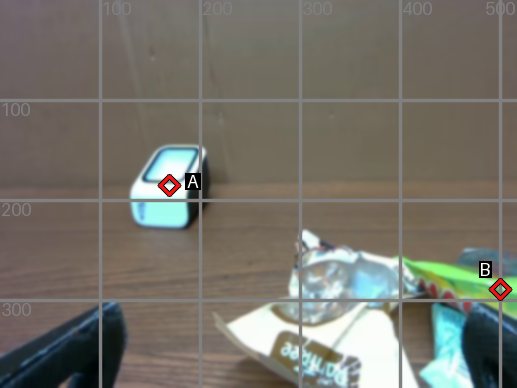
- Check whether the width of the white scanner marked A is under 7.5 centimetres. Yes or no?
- No
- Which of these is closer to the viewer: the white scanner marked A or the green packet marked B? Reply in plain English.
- Looks like the green packet.
